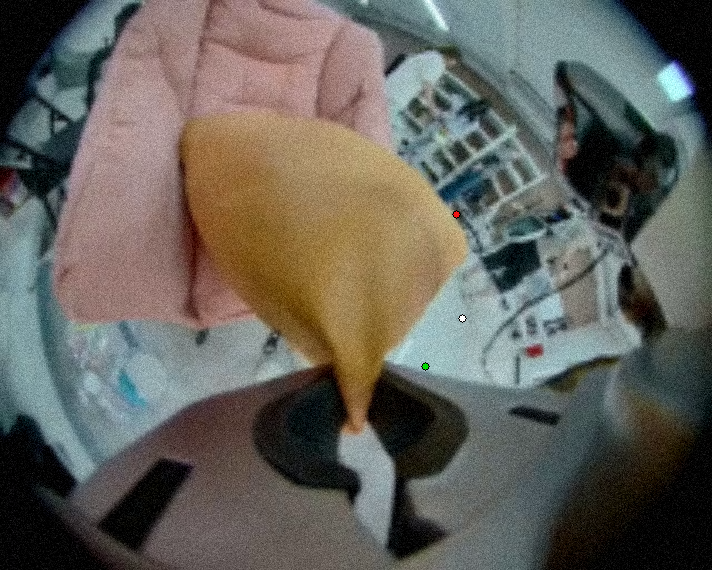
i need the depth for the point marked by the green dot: 1.32 m
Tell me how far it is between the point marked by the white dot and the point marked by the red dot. 2.46 m
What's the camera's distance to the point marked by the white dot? 1.82 m
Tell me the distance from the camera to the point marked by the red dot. 3.12 m
